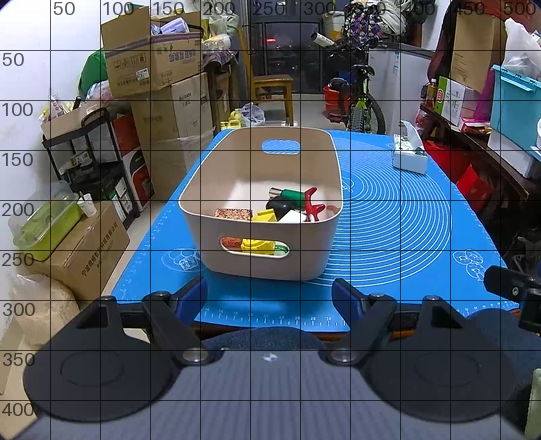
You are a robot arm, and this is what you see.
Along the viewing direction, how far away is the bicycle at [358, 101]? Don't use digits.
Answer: one hundred twelve centimetres
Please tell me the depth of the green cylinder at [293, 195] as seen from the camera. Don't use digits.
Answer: forty-five centimetres
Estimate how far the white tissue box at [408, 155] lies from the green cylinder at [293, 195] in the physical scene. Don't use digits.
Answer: thirty-four centimetres
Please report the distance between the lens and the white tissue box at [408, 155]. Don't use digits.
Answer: fifty-five centimetres
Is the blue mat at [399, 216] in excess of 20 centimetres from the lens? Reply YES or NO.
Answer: YES
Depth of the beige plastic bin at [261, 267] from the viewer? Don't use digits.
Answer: thirty-two centimetres
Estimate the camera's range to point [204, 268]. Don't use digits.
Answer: thirty-six centimetres
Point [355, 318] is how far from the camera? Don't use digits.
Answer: ten centimetres
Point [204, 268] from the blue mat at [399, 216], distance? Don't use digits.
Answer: thirty-six centimetres
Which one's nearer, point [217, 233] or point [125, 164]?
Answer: point [217, 233]
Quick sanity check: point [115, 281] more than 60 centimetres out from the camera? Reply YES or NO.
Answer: YES
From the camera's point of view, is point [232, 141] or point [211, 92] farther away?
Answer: point [211, 92]
